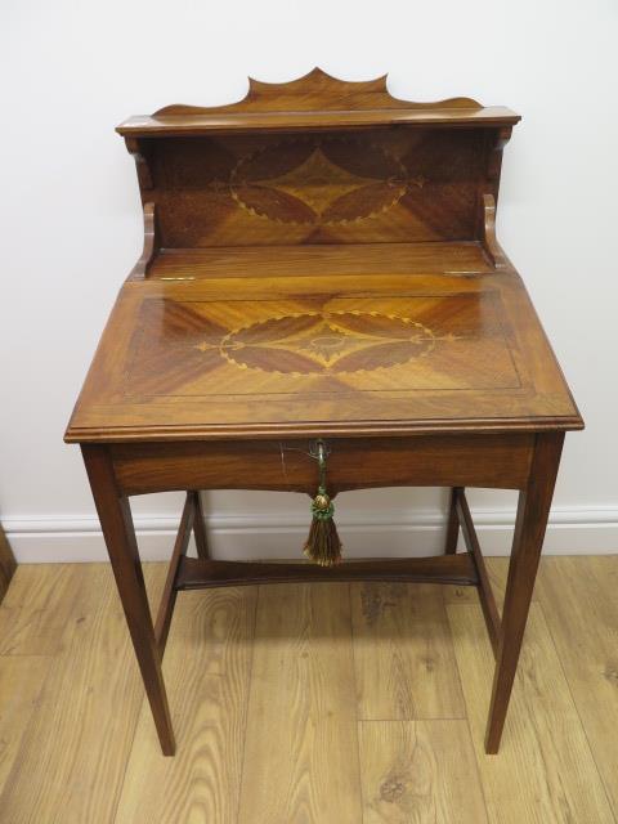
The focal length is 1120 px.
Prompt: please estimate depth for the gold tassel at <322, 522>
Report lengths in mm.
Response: roughly 1492 mm

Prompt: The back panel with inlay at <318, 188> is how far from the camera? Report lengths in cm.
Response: roughly 170.1 cm

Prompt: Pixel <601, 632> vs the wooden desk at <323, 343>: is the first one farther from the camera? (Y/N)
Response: Y

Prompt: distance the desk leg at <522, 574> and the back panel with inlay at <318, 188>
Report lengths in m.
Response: roughly 0.651 m

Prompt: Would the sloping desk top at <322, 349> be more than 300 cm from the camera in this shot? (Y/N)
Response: N

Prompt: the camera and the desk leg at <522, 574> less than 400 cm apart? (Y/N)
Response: Y

